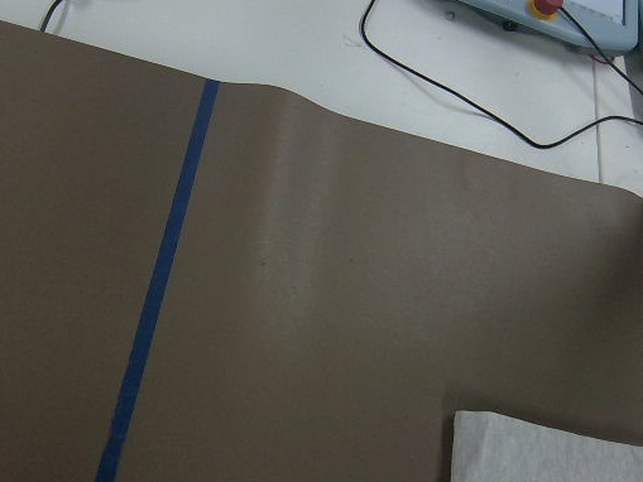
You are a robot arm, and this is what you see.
<question>Compute the depth of the spot at [32, 207] in camera coordinates. Tell me briefly.</question>
<answer>14.2 inches, roughly.</answer>
<question>distance the spot at [505, 451] and the spot at [32, 207]
Tell me briefly.</question>
<answer>Just about 13.2 inches.</answer>
<question>Need to know if the spot at [260, 459] is further from the camera than the spot at [255, 48].</question>
<answer>No</answer>
<question>What's the camera depth reading for the spot at [311, 405]? Tell me briefly.</question>
<answer>About 14.1 inches from the camera.</answer>
<question>Please tell me whether the spot at [505, 451] or the spot at [422, 173] is farther from the camera. Tell me briefly.</question>
<answer>The spot at [422, 173] is further.</answer>
<question>Please determine how far apart the spot at [311, 405] and the spot at [465, 241] are. Tell me briefly.</question>
<answer>Roughly 6.6 inches.</answer>
